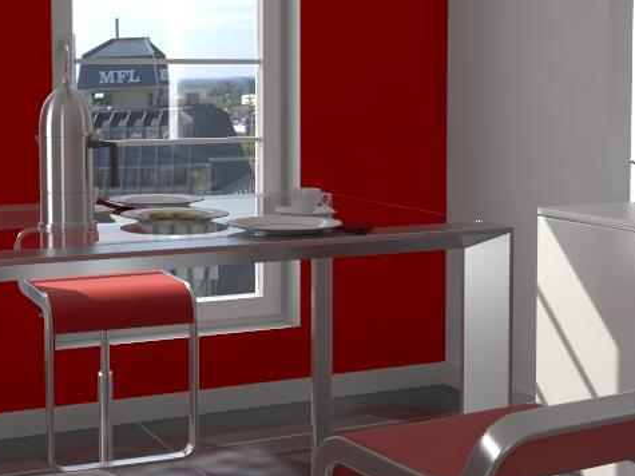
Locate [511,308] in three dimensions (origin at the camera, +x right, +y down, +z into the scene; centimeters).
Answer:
(37, 13, 231)

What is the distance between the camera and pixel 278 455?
412 centimetres

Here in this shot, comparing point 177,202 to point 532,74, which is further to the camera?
point 532,74

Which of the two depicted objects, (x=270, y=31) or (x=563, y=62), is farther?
(x=270, y=31)

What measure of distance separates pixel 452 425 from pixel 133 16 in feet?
9.49

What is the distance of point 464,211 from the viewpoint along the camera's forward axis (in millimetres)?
4920

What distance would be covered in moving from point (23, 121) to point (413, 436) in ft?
8.78

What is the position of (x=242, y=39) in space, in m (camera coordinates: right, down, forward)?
(-0.29, -0.78, 4.63)

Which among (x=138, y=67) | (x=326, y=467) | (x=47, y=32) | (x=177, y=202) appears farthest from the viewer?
(x=138, y=67)

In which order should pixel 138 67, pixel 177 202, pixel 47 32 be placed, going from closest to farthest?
1. pixel 177 202
2. pixel 47 32
3. pixel 138 67

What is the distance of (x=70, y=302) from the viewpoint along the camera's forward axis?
2.98 metres

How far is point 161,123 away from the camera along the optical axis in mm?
4513

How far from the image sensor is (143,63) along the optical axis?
4442 mm

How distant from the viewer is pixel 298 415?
4.60m

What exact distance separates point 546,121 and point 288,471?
5.22 feet

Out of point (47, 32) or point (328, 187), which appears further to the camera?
point (328, 187)

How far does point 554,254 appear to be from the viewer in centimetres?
371

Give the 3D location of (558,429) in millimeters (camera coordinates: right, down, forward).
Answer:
(302, 241, 1557)

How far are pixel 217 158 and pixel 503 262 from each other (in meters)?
2.48

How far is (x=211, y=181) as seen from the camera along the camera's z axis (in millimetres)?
4644

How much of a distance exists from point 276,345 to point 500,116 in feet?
4.11

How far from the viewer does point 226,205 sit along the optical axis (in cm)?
264

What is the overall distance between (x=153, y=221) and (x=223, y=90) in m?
2.41
